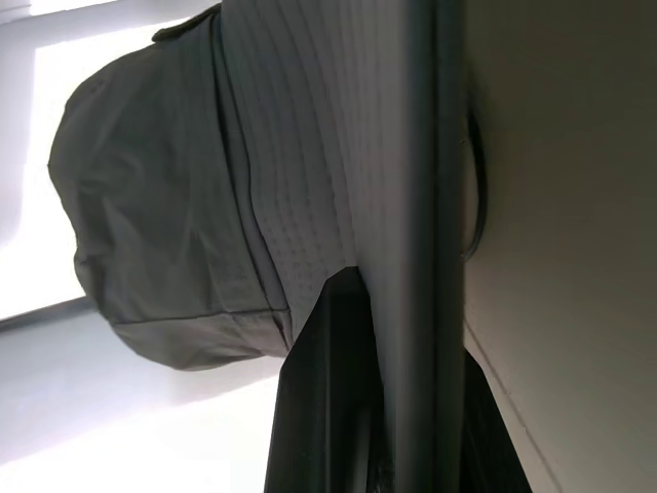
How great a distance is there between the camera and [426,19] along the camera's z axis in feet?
0.175

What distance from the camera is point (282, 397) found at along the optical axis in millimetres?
63

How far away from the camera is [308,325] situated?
7.1 centimetres

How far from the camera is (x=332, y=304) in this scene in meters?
0.071

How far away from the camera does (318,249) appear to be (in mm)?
124

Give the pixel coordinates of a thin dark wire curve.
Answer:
[480,186]

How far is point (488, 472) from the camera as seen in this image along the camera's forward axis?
58 millimetres
